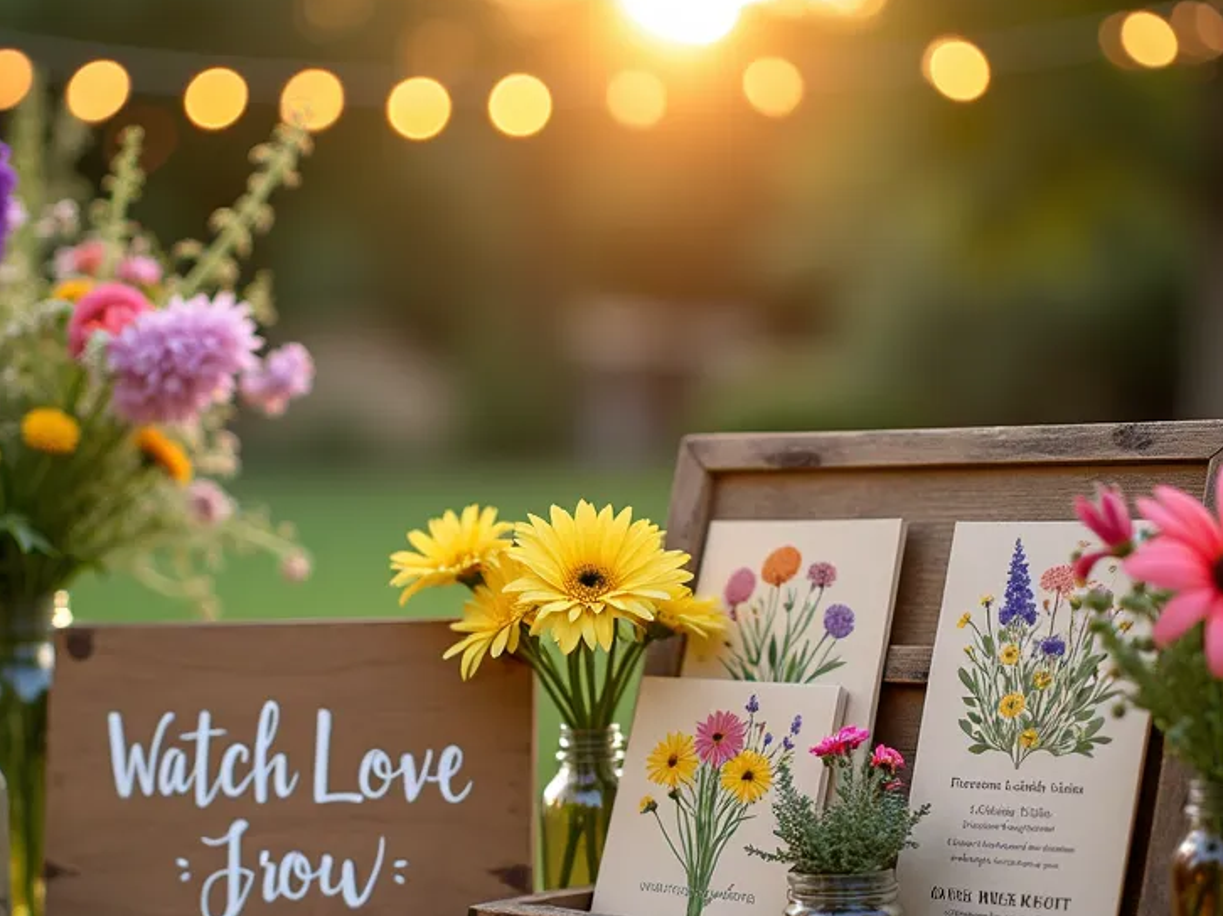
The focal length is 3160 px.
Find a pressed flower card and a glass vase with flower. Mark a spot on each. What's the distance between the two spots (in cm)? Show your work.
Pressed flower card: pixel (1021, 758), depth ≈ 137.4 cm
Glass vase with flower: pixel (563, 639), depth ≈ 143.0 cm
Difference in the image plane ≈ 20.5 cm
Depth difference = 143.0 − 137.4 = 5.6 cm
Total distance = √(difference in the image plane² + depth difference²) = √(20.5² + 5.6²) = 21.3 cm
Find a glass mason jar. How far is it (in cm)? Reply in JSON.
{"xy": [14, 724], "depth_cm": 169.1}
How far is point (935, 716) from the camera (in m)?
1.41
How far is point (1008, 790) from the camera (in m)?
1.37
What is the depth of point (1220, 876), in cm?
125.0
